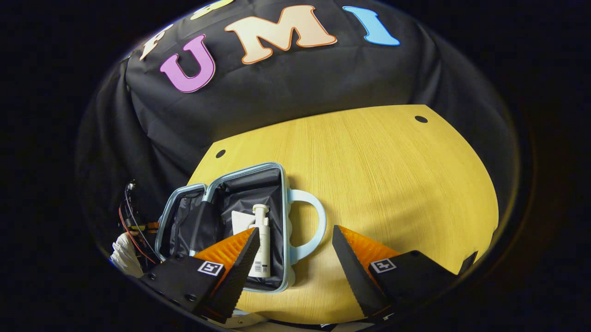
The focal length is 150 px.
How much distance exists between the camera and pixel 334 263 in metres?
0.22

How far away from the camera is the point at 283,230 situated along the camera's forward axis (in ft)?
0.76

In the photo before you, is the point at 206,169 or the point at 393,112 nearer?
the point at 393,112

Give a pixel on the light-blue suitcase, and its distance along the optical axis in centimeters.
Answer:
(246, 173), 36.7 centimeters

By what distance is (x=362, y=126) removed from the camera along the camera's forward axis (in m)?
0.47

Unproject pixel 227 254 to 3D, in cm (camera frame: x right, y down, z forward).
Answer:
(-5.2, 7.4, 8.9)

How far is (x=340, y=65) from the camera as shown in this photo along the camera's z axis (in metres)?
0.41

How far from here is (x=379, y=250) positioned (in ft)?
0.29

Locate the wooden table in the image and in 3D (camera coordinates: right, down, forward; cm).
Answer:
(392, 175), at (23.8, 1.5, 30.6)

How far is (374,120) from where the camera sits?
1.546 feet

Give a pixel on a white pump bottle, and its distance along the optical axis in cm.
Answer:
(264, 244), 24.5 cm

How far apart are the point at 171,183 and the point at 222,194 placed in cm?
63.6

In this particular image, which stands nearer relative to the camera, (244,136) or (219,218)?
(219,218)

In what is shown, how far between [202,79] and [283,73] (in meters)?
0.36

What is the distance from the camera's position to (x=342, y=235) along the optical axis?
121 millimetres

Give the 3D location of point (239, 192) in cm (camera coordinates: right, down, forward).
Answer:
(-15.8, 7.3, 39.6)

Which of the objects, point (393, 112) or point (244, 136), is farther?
point (244, 136)

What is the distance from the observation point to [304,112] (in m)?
0.59

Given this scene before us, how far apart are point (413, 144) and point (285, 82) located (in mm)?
518

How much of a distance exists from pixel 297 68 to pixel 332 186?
1.638 feet
